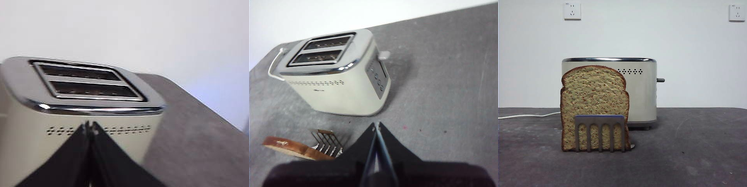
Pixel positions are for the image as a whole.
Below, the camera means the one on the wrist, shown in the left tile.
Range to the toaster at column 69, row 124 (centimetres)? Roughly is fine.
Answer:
40 centimetres
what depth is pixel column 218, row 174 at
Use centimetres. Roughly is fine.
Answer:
74 centimetres
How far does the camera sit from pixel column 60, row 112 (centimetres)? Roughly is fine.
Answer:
39 centimetres
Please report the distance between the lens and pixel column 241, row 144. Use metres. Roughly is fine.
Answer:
0.93 metres
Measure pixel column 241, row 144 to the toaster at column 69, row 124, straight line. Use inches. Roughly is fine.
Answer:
26 inches
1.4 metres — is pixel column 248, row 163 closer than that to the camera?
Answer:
yes
